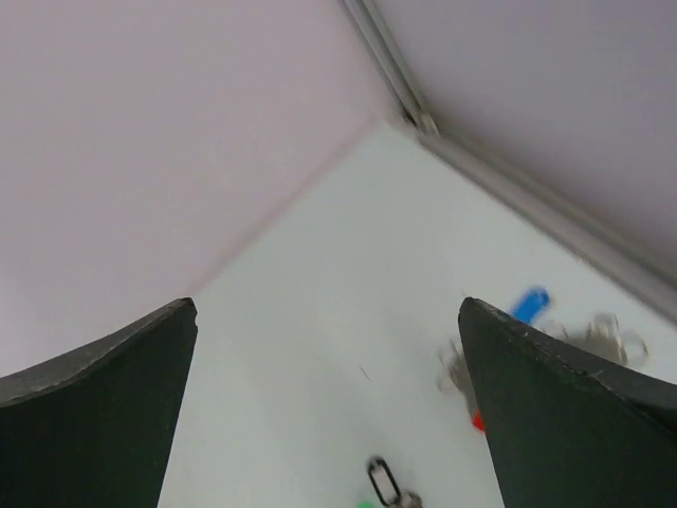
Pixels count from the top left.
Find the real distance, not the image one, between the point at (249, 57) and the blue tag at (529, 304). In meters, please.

0.442

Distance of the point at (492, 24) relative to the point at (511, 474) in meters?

0.391

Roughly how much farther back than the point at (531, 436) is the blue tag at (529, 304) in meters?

0.364

